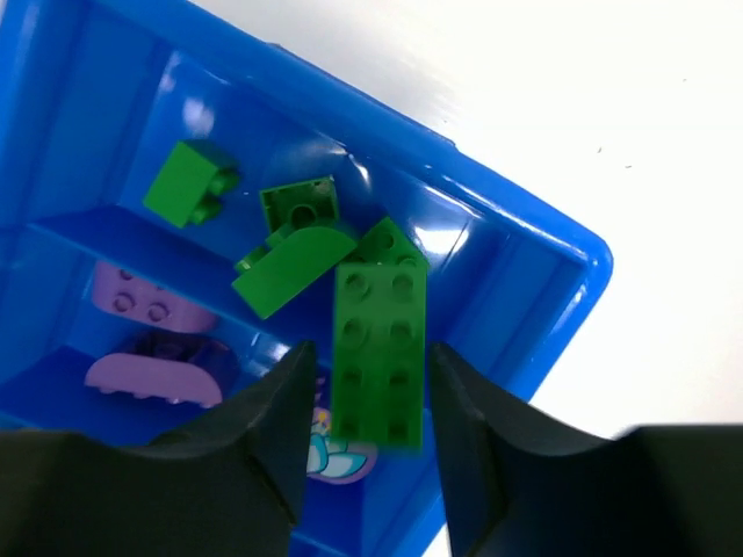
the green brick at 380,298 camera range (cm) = 15
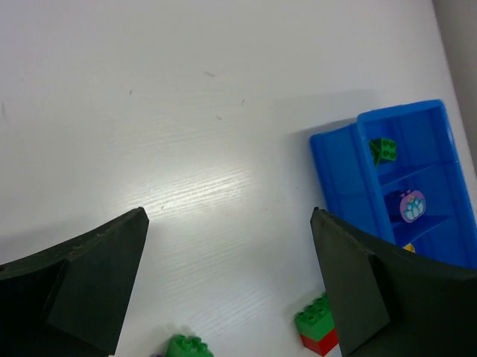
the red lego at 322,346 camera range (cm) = 32
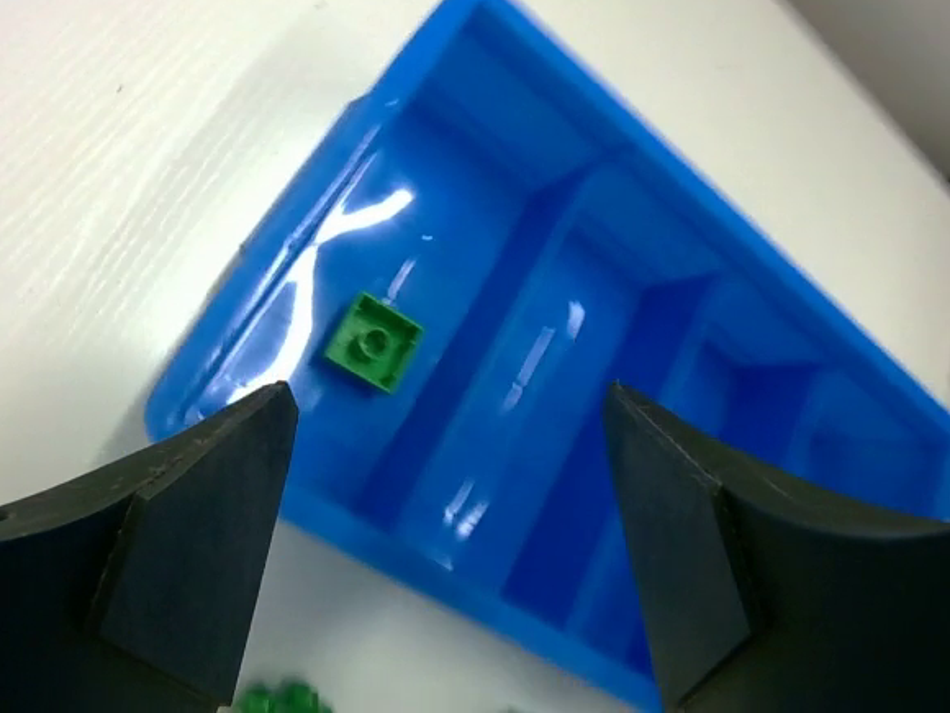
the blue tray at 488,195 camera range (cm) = 32
